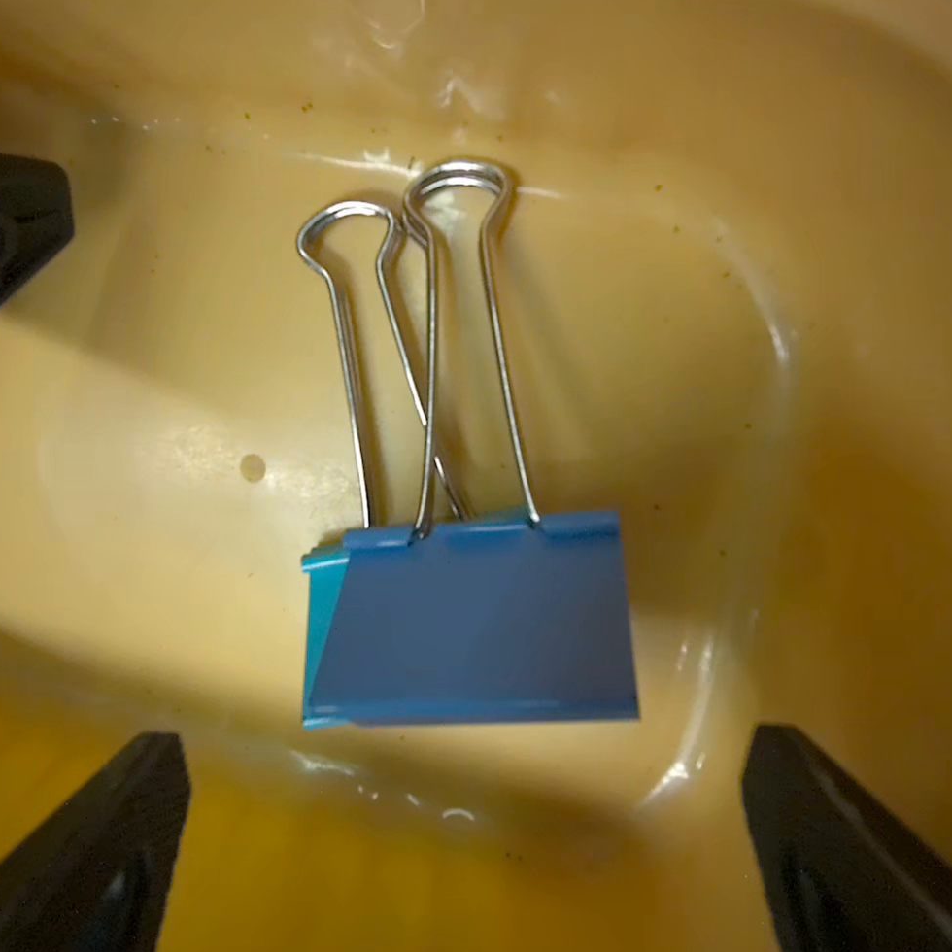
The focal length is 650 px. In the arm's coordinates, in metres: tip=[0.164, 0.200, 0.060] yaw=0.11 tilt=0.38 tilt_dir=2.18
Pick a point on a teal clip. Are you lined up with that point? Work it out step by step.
Teal clip: at (321, 624)
Going straight down, the gripper lands at: (504, 617)
Error right in the image ≈ -0.035 m
Error up in the image ≈ 0.005 m
Image right, in the arm's axes = (cos(yaw), sin(yaw)) = (cos(0.11), sin(0.11)) = (0.994, 0.110)
Image up, in the arm's axes = (-sin(yaw), cos(yaw)) = (-0.110, 0.994)
Move = error right · image right + error up · image up = -0.035 · (0.994, 0.110) + 0.005 · (-0.110, 0.994) = (-0.035, 0.001) m
Target = tip + move = (0.164, 0.200) + (-0.035, 0.001) = (0.129, 0.201) m
Distance to move = √((-0.035)² + 0.001²) = 0.035 m
Lined up (within 0.02 m)? 0.035 ≥ 0.02, so no
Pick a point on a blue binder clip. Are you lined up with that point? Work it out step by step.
Blue binder clip: at (475, 624)
Going straight down, the gripper lands at: (504, 617)
Error right in the image ≈ -0.003 m
Error up in the image ≈ 0.009 m
Image right, in the arm's axes = (cos(yaw), sin(yaw)) = (cos(0.11), sin(0.11)) = (0.994, 0.110)
Image up, in the arm's axes = (-sin(yaw), cos(yaw)) = (-0.110, 0.994)
Move = error right · image right + error up · image up = -0.003 · (0.994, 0.110) + 0.009 · (-0.110, 0.994) = (-0.004, 0.009) m
Target = tip + move = (0.164, 0.200) + (-0.004, 0.009) = (0.160, 0.209) m
Distance to move = √((-0.004)² + 0.009²) = 0.010 m
Lined up (within 0.02 m)? 0.010 < 0.02, so yes
